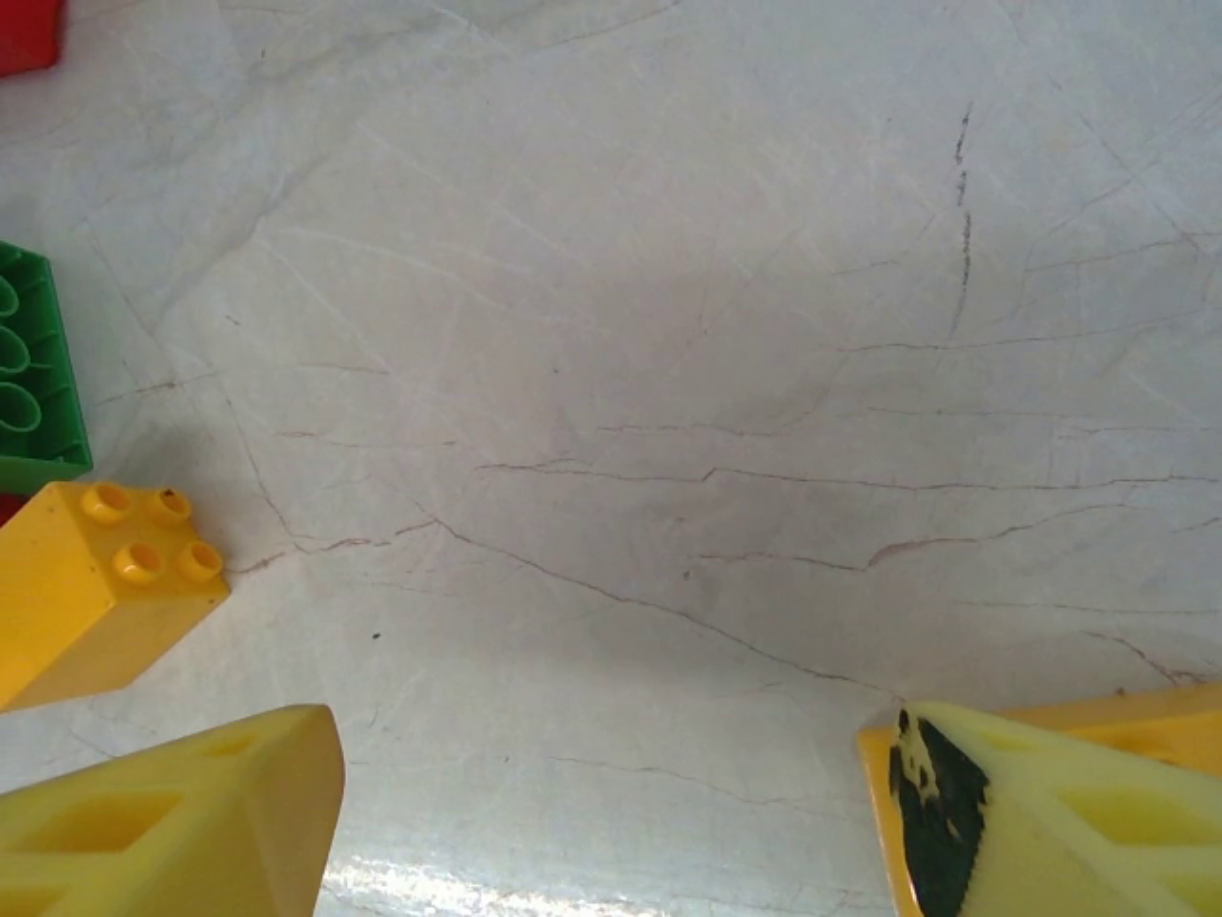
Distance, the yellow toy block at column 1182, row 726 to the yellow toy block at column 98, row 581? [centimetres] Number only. 19.0
